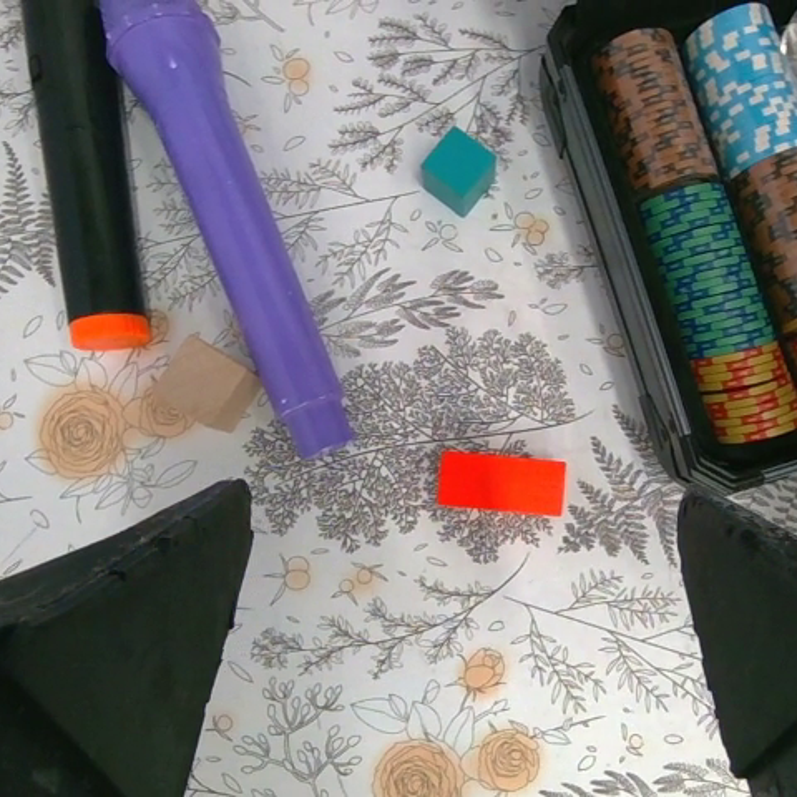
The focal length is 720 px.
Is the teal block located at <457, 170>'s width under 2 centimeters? No
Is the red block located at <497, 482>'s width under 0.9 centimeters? No
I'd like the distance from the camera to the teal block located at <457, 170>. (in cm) 31.8 centimeters
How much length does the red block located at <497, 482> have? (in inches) 2.2 inches
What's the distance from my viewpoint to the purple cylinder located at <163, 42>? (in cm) 30.4 centimeters
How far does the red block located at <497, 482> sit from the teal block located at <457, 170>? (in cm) 13.9 centimeters
